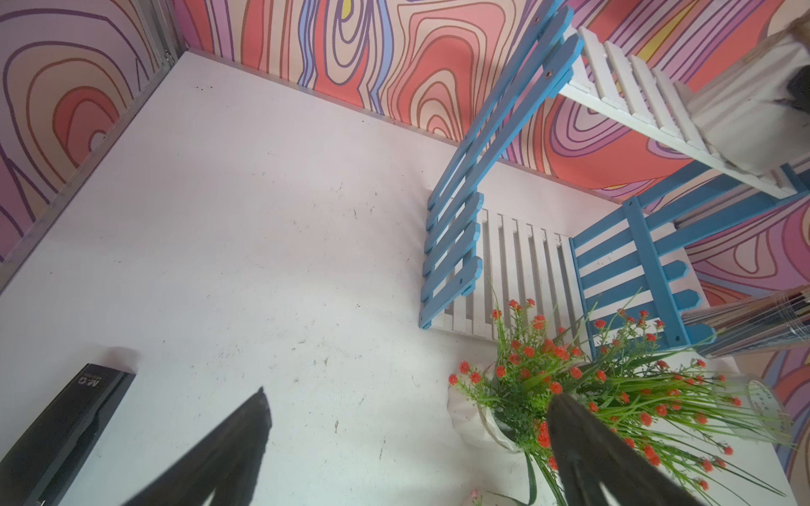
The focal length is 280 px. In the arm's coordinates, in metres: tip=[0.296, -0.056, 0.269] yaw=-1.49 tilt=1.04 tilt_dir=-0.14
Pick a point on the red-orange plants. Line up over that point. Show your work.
Red-orange plants: at (548, 371)
Spot straight below the gripper: (321, 420)
Error right in the image ≈ 0.166 m
Error up in the image ≈ 0.033 m
Image right, in the arm's axes = (cos(yaw), sin(yaw)) = (cos(-1.49), sin(-1.49)) = (0.081, -0.997)
Image up, in the arm's axes = (-sin(yaw), cos(yaw)) = (0.997, 0.081)
Move = error right × image right + error up × image up = 0.166 × (0.081, -0.997) + 0.033 × (0.997, 0.081) = (0.046, -0.163) m
Target = tip + move = (0.296, -0.056) + (0.046, -0.163) = (0.342, -0.219) m
Length of the move = √(0.046² + (-0.163)²) = 0.169 m
Already lined up (within 0.02 m)? 0.169 ≥ 0.02, so no
